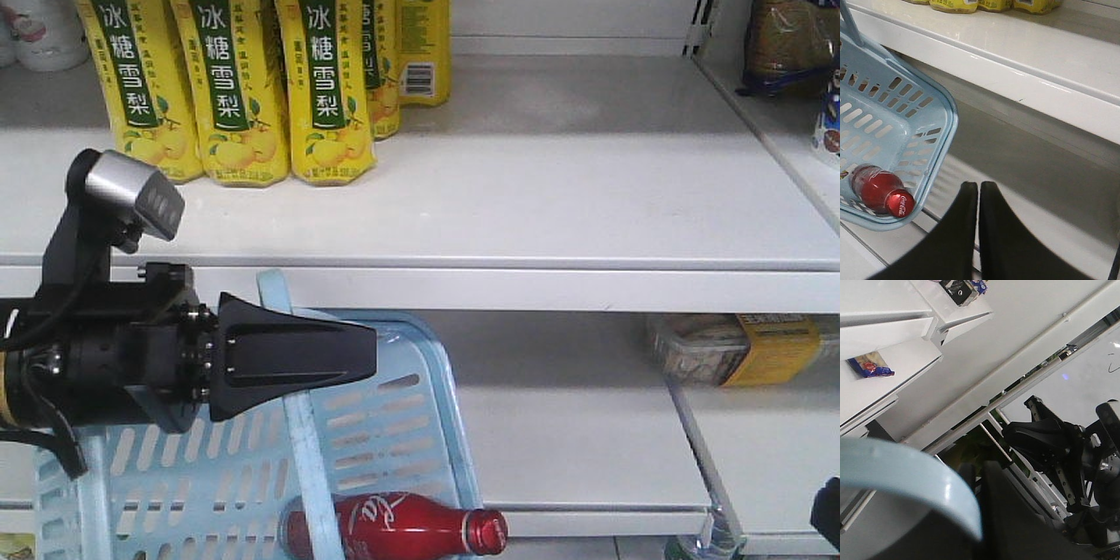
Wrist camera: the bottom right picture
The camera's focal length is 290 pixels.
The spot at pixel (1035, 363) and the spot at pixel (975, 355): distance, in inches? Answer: 11.1 in.
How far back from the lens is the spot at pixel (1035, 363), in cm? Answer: 134.1 cm.
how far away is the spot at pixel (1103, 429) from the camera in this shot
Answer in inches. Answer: 14.5 in.
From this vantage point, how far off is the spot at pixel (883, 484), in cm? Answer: 6.7 cm.
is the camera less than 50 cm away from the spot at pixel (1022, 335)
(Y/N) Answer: N.
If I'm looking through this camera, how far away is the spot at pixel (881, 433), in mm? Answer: 1621 mm.
